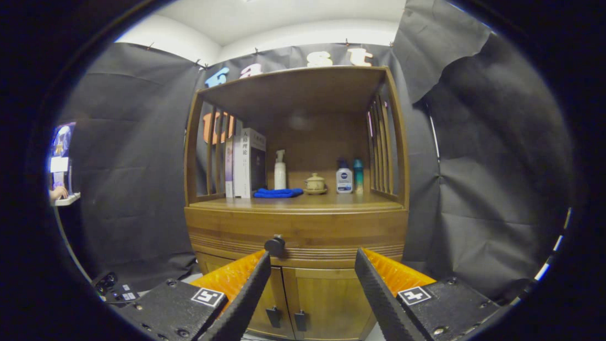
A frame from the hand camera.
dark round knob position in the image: (x=274, y=245)
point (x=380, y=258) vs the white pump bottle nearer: point (x=380, y=258)
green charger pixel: not visible
